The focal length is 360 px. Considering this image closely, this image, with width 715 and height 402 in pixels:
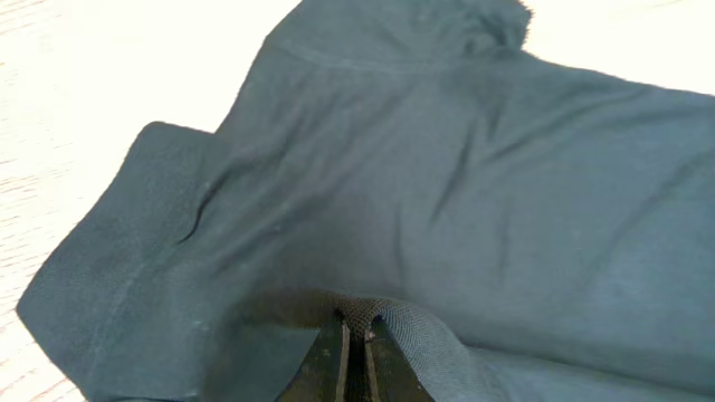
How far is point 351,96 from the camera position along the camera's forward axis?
0.276m

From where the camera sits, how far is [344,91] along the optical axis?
0.907ft

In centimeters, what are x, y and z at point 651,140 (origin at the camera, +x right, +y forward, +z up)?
(24.5, 30.0, 5.2)

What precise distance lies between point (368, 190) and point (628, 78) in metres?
0.254

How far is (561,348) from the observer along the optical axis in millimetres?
244

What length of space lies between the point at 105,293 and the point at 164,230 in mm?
48

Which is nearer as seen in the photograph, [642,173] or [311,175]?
[311,175]

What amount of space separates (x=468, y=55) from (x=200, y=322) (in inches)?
10.98

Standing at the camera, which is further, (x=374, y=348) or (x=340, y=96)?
(x=340, y=96)

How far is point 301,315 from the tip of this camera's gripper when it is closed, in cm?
13.5

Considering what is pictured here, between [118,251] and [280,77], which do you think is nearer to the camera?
[118,251]

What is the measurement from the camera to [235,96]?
265 mm

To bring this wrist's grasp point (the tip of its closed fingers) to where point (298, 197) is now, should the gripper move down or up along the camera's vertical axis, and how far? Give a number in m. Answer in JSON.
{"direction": "up", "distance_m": 0.037}

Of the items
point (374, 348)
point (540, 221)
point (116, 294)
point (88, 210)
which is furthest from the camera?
point (540, 221)

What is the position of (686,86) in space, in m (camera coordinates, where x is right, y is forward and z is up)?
(0.289, 0.318, 0.102)

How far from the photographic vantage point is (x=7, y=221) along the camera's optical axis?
8.92 inches

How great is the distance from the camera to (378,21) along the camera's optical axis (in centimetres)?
29.5

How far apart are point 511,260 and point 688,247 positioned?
0.498 ft

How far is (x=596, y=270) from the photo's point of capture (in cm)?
26.1

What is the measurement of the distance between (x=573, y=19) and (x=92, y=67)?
0.393 m

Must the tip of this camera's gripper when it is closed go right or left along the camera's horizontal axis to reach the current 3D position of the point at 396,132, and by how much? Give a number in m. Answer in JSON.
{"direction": "right", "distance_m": 0.029}

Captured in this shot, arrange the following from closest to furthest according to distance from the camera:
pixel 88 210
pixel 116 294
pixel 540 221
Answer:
pixel 116 294
pixel 88 210
pixel 540 221

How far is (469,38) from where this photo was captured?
0.302m

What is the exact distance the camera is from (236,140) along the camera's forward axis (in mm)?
257

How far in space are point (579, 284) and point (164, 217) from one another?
0.945 ft

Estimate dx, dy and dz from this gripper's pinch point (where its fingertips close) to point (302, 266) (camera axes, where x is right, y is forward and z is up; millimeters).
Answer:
(-36, 137, -8)

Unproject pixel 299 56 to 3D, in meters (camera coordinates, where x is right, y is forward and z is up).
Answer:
(-0.046, 0.279, 0.112)
